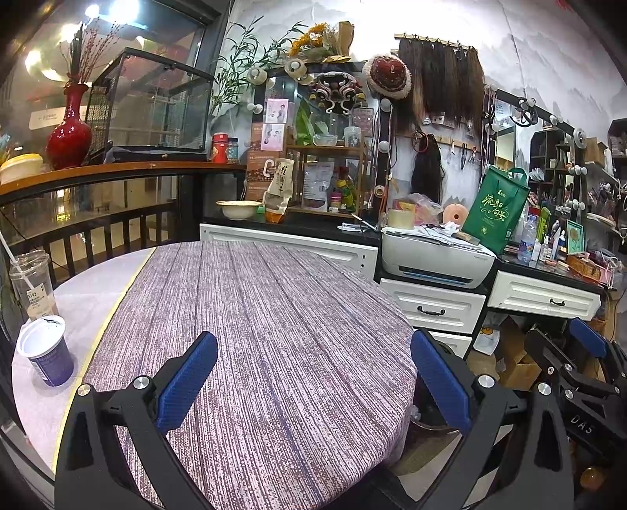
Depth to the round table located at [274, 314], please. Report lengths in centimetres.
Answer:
Around 38.7 cm
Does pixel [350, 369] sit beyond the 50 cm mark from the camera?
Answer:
No
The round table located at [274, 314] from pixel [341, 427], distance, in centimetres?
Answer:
Around 22.7 cm
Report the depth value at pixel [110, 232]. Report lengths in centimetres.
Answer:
Around 103.9 cm
